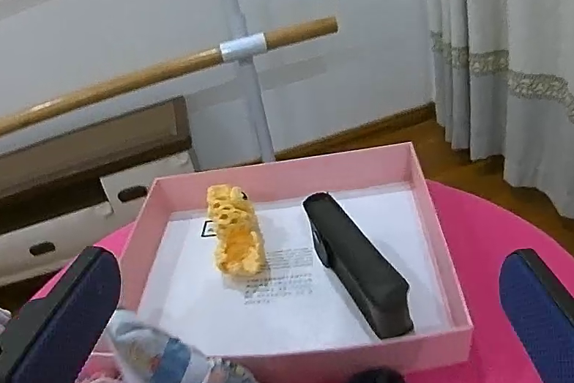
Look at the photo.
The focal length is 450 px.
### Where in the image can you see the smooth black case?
[355, 267]

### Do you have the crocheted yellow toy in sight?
Yes.

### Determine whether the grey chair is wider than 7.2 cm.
I don't see any grey chair in this image.

